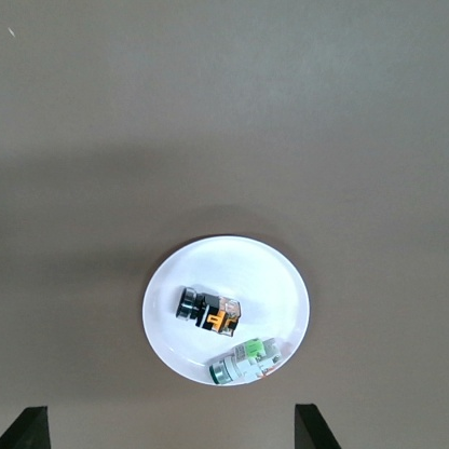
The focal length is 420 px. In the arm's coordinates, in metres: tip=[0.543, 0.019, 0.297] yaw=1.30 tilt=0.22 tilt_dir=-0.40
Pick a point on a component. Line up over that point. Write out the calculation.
Component: at (216, 313)
Where the gripper would land: (193, 225)
Error right in the picture ~ 0.024 m
Error up in the picture ~ -0.087 m
Picture right, in the arm's axes = (cos(yaw), sin(yaw)) = (cos(1.30), sin(1.30)) = (0.267, 0.964)
Picture up, in the arm's axes = (-sin(yaw), cos(yaw)) = (-0.964, 0.267)
Move = error right * picture right + error up * picture up = 0.024 * (0.267, 0.964) + (-0.087) * (-0.964, 0.267) = (0.090, 0.000) m
Goal = tip + move = (0.543, 0.019) + (0.090, 0.000) = (0.633, 0.019) m
Length of the move = sqrt(0.090**2 + 0.000**2) = 0.090 m
Lined up before the move (within 0.02 m)? 0.090 >= 0.02, so no
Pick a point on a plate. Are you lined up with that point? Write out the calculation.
Plate: at (241, 269)
Where the gripper would land: (193, 225)
Error right in the picture ~ 0.051 m
Error up in the picture ~ -0.049 m
Picture right, in the arm's axes = (cos(yaw), sin(yaw)) = (cos(1.30), sin(1.30)) = (0.267, 0.964)
Picture up, in the arm's axes = (-sin(yaw), cos(yaw)) = (-0.964, 0.267)
Move = error right * picture right + error up * picture up = 0.051 * (0.267, 0.964) + (-0.049) * (-0.964, 0.267) = (0.061, 0.036) m
Goal = tip + move = (0.543, 0.019) + (0.061, 0.036) = (0.604, 0.055) m
Length of the move = sqrt(0.061**2 + 0.036**2) = 0.071 m
Lined up (within 0.02 m)? 0.071 >= 0.02, so no
